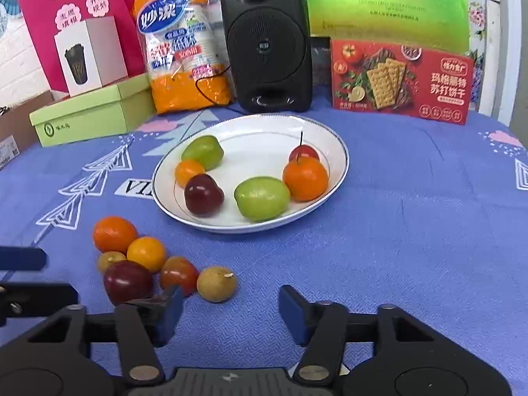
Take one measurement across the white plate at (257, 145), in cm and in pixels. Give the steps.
Physical span ≈ 19.2 cm
Opposite edges: (152, 185), (348, 161)
Span in pixels = √((348 − 152)² + (185 − 161)²) = 197 px
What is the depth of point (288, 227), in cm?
23.7
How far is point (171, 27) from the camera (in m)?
0.408
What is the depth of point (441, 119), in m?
0.330
